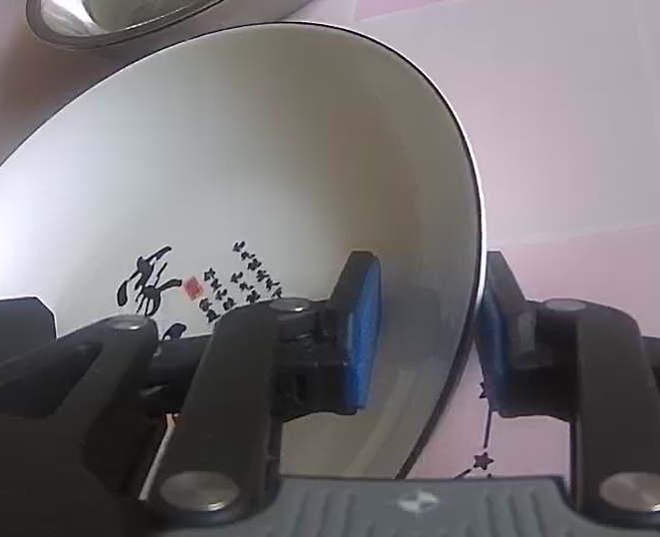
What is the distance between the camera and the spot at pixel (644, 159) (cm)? Its depth is about 17.7 cm.
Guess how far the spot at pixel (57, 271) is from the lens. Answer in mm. Maybe 217 mm.
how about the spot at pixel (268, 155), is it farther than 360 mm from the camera no
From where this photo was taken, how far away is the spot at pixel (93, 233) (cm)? The camera is 22.0 cm from the spot at pixel (93, 233).
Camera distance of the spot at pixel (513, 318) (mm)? It's roughly 103 mm from the lens.
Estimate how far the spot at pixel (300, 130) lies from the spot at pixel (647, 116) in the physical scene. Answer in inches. It comes to 3.7 in.
